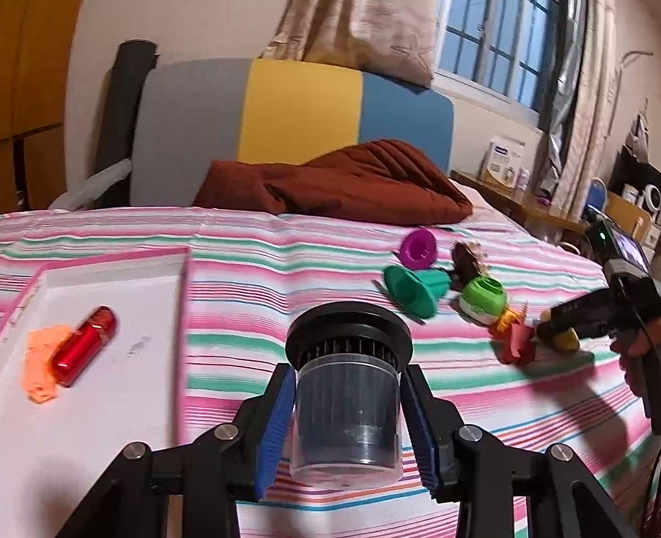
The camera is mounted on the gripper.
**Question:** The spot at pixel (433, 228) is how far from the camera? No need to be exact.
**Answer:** 22 inches

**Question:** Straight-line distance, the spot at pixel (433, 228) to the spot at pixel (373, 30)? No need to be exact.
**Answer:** 32 inches

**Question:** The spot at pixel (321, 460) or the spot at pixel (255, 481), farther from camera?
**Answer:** The spot at pixel (321, 460)

